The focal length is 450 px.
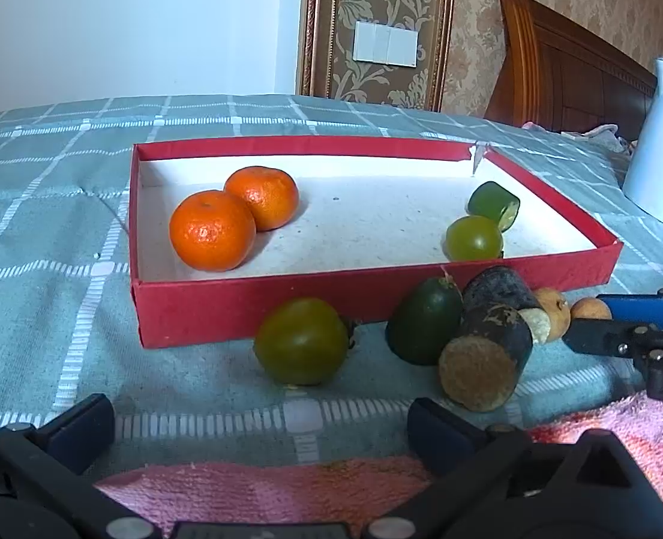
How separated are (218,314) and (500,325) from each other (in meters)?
0.11

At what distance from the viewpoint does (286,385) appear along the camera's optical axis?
0.17m

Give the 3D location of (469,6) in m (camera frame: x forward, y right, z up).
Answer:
(1.026, 0.400, 0.707)

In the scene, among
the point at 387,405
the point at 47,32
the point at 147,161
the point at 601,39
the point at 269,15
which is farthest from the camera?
the point at 601,39

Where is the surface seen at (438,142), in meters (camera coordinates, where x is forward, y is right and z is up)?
(0.398, 0.102, 0.117)

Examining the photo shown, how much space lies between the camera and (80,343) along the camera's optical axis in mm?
169

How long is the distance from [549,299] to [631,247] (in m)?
0.25

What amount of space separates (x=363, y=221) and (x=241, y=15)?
0.73m

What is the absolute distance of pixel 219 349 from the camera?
0.597 feet

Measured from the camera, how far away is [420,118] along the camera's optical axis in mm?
661

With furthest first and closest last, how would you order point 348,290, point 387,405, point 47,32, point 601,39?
point 601,39 > point 47,32 > point 348,290 > point 387,405

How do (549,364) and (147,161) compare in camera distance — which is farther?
(147,161)

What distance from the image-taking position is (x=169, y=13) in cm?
73.8

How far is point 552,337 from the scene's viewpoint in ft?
0.68

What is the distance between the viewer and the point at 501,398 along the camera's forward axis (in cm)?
16.1

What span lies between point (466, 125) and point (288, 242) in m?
0.53

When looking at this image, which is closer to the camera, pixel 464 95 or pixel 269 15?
pixel 269 15

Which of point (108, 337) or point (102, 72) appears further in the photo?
point (102, 72)

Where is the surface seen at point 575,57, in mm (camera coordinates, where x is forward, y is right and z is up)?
(1222, 846, 708)

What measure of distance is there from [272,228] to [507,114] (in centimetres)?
111.7

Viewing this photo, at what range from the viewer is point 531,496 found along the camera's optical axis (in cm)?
6.5

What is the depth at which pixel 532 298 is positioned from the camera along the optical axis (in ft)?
0.65

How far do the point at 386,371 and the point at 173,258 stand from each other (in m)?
0.13
